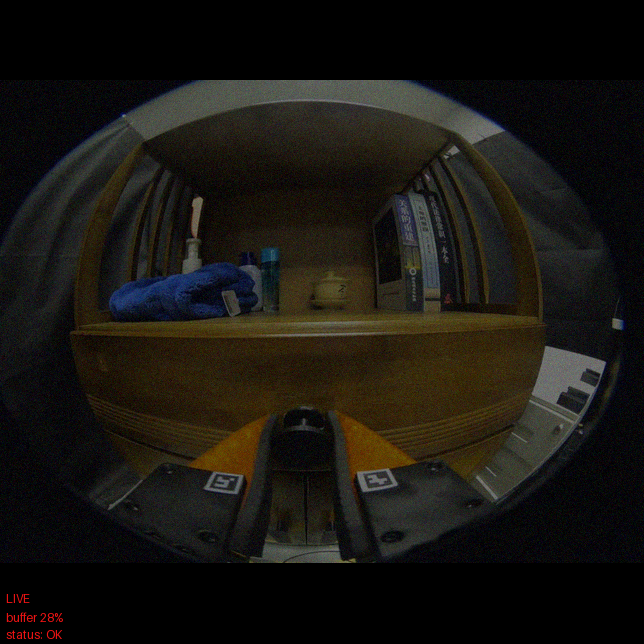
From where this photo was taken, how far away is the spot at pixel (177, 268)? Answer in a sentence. Seen from the camera, the spot at pixel (177, 268) lies at a depth of 38.3 centimetres.
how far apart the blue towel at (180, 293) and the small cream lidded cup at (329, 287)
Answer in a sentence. In the real scene, the blue towel at (180, 293) and the small cream lidded cup at (329, 287) are separated by 29.4 centimetres, point to point.
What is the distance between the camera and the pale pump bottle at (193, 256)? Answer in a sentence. The estimated depth of the pale pump bottle at (193, 256) from the camera is 40.0 centimetres.
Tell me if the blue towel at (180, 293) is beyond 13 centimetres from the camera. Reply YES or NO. YES
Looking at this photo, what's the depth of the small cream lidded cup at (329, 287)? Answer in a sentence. The camera sees the small cream lidded cup at (329, 287) at a depth of 42.7 centimetres.
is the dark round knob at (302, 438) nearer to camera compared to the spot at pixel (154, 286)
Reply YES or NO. YES
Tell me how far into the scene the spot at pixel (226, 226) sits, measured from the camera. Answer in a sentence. The camera sees the spot at pixel (226, 226) at a depth of 49.8 centimetres.
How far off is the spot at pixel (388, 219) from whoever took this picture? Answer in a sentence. The distance from the camera to the spot at pixel (388, 219) is 37.9 centimetres.
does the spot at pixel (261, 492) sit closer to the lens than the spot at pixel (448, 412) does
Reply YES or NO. YES
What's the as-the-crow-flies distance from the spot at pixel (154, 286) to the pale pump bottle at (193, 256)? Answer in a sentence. The vector from the spot at pixel (154, 286) to the pale pump bottle at (193, 256) has a length of 26.1 centimetres.
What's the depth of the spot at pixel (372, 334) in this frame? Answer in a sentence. The camera is separated from the spot at pixel (372, 334) by 14.4 centimetres.
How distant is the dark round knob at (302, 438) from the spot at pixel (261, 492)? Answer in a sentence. The direct distance between the spot at pixel (261, 492) and the dark round knob at (302, 438) works out to 5.0 centimetres.
